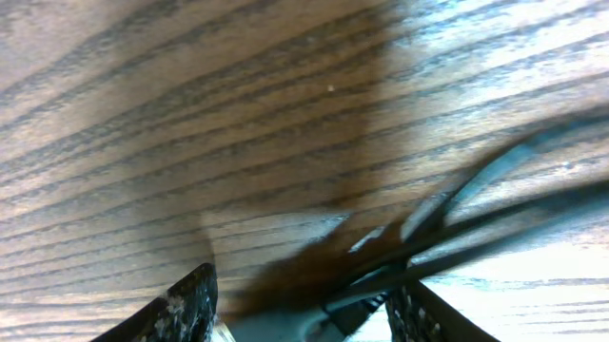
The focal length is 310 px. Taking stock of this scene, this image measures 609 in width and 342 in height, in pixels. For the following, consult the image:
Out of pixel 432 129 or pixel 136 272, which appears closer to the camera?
pixel 432 129

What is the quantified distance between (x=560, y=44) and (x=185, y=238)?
0.345ft

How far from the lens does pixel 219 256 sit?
9.5 cm

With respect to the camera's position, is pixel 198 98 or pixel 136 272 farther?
pixel 136 272

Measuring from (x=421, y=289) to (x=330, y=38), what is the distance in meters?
0.062

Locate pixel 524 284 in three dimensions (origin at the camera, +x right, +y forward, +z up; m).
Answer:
(0.066, 0.093, -0.034)

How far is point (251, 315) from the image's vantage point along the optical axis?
0.107 meters

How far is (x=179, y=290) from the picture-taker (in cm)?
7.4

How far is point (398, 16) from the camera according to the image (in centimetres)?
6.3

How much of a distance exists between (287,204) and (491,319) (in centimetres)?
7.8

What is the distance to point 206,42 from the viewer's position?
6.7 centimetres

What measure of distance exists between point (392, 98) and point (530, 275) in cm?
7.0

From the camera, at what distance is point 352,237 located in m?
0.089

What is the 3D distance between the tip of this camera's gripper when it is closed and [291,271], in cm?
0.4

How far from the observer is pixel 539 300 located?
95mm

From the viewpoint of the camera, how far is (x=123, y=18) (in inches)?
2.62

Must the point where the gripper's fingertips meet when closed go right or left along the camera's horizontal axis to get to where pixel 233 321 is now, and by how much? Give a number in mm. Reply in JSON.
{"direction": "left", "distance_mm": 25}

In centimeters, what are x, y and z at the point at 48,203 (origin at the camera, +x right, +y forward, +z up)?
(-7.7, 9.1, -1.0)

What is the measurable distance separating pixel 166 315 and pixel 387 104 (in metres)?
0.066

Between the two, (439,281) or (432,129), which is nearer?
(432,129)

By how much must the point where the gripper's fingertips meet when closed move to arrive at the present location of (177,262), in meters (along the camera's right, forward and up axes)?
(-0.040, 0.003, 0.005)

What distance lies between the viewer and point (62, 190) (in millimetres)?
88

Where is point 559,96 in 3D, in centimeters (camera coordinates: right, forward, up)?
(5.6, 6.8, 1.7)

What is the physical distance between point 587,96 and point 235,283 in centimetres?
10.5

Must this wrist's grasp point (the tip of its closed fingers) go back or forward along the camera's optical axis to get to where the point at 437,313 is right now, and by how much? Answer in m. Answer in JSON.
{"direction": "back", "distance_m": 0.031}
